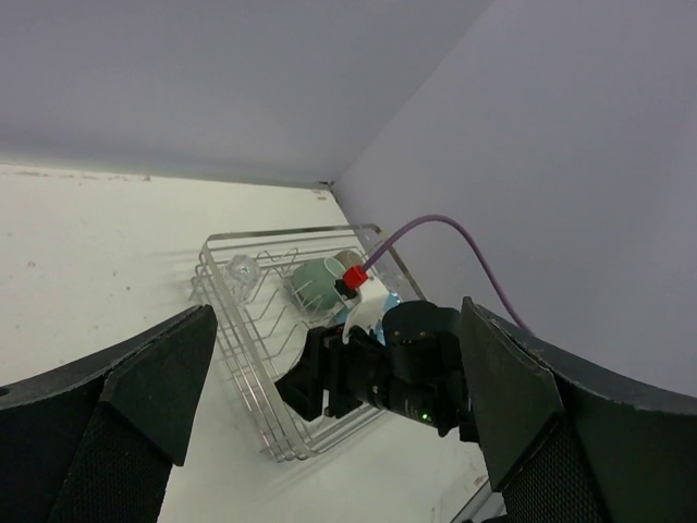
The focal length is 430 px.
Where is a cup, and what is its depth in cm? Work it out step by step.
Position in the image: (313, 278)
Edge pixels: (317, 259), (317, 309)
Size in the image = 309 - 259 = 50 px
Physical size ≈ 8.7 cm
Depth = focal length * physical size / size in the image = 430 * 8.7 / 50 = 74.8 cm
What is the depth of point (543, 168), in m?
0.790
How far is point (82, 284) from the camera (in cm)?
52.3
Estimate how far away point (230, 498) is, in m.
0.490
